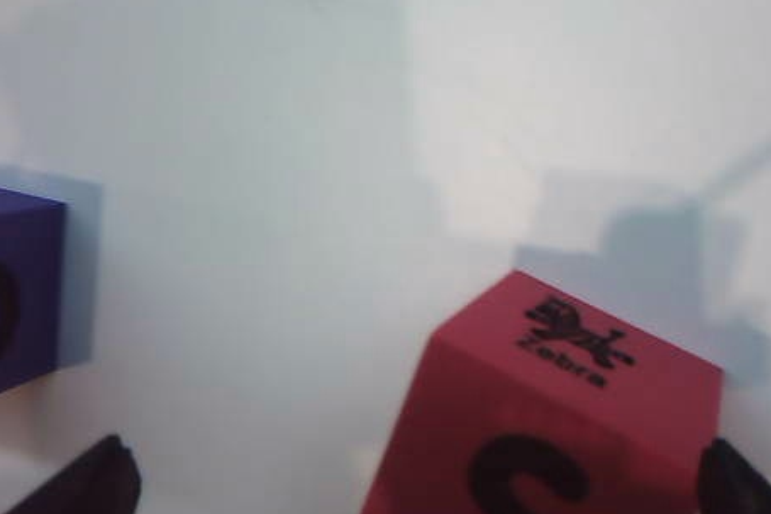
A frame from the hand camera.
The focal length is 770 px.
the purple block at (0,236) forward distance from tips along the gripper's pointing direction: 94 millimeters
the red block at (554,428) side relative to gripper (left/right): right
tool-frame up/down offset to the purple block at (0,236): 36 millimeters down
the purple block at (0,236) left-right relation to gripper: left
